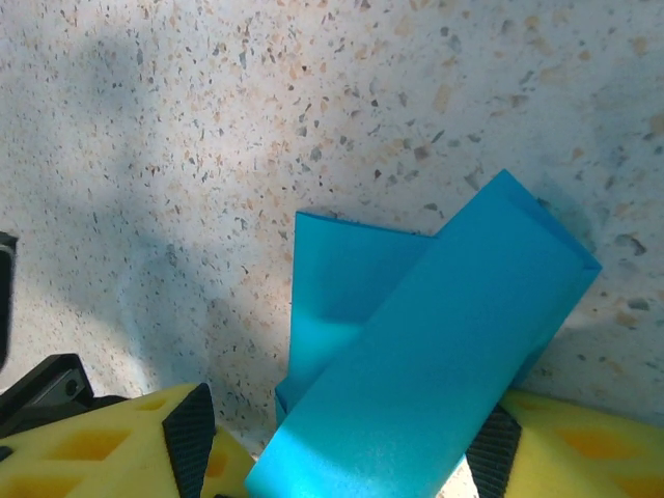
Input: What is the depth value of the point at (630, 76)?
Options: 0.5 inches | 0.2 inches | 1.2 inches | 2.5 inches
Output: 2.5 inches
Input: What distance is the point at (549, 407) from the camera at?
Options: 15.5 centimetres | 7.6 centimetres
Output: 7.6 centimetres
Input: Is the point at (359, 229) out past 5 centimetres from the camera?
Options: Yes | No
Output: Yes
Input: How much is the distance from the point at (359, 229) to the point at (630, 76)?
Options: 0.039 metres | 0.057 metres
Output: 0.057 metres
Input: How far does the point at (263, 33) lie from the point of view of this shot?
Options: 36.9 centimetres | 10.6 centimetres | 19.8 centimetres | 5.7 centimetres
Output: 10.6 centimetres
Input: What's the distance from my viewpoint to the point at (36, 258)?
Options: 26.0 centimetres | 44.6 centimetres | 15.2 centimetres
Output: 26.0 centimetres
